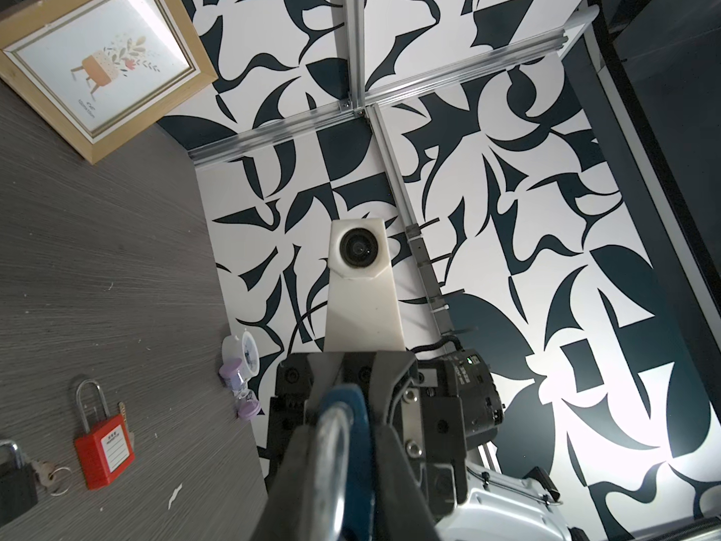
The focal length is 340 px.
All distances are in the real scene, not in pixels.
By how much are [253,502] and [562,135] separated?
975 millimetres

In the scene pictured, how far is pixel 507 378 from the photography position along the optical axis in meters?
0.76

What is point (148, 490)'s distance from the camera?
1.204 feet

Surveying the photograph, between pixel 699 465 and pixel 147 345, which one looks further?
pixel 699 465

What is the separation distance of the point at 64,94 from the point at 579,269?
937 millimetres

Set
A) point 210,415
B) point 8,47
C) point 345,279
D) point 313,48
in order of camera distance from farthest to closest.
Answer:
point 313,48 > point 210,415 > point 8,47 > point 345,279

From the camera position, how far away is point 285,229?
795mm

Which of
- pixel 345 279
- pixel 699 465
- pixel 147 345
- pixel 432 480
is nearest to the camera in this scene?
pixel 432 480

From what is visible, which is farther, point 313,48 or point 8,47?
point 313,48

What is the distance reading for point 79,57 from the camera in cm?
33.1

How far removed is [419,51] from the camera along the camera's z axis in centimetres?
72.4

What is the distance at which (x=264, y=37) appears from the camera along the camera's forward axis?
22.31 inches

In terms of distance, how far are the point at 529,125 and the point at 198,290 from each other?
0.81 metres

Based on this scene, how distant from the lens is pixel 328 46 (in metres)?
0.63

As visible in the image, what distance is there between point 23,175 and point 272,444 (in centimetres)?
35.0

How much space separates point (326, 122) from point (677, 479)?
103.2 cm

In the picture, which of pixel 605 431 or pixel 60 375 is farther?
pixel 605 431

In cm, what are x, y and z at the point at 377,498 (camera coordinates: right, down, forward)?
(0.3, 4.2, 7.0)

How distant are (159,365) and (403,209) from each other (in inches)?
21.89

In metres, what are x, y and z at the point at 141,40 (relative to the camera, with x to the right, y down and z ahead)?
(-0.251, -0.247, 0.360)

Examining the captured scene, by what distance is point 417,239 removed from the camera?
0.77 m

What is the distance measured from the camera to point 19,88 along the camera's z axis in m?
0.31

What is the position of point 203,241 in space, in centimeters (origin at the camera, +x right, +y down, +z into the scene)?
(-33.0, -5.9, 68.4)
